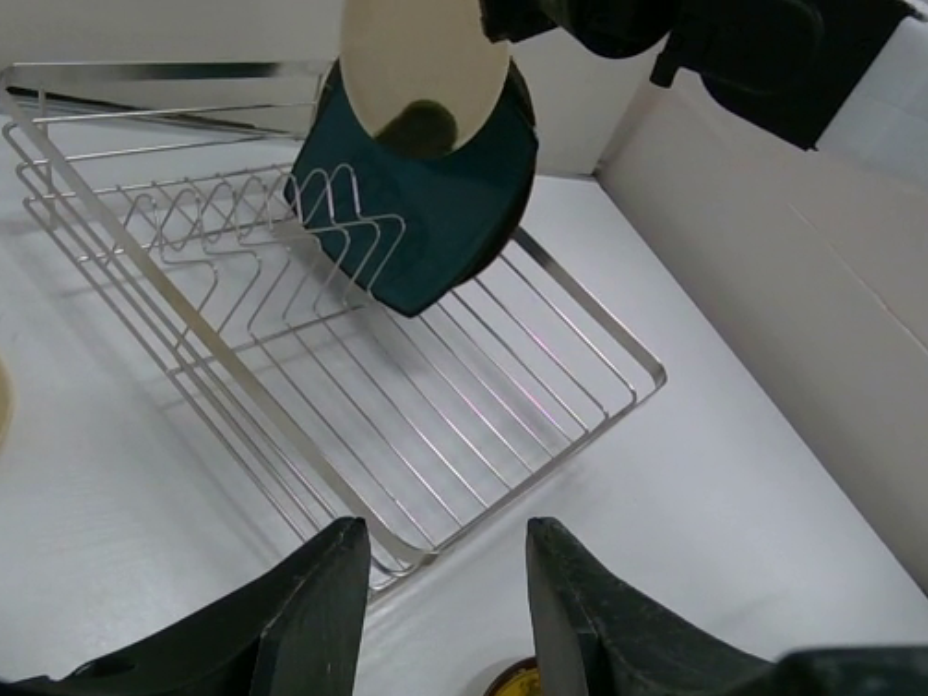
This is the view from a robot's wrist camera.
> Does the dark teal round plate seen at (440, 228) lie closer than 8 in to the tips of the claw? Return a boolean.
False
